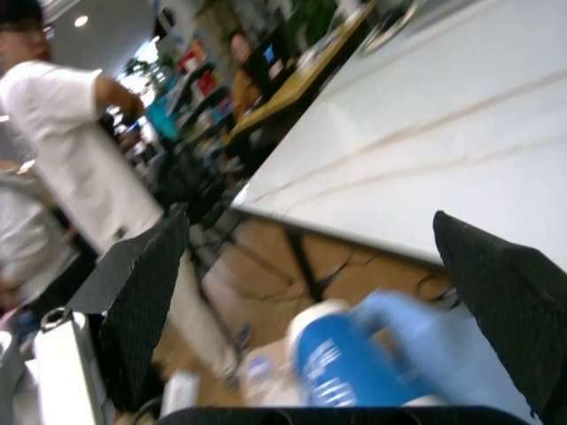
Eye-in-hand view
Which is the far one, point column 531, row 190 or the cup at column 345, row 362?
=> Point column 531, row 190
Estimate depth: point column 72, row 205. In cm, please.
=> 111.1 cm
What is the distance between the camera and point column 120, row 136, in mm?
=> 1254 mm
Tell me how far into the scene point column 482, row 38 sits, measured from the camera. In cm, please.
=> 48.1 cm
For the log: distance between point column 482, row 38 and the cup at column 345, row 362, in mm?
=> 524 mm
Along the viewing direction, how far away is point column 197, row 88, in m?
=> 3.019 m
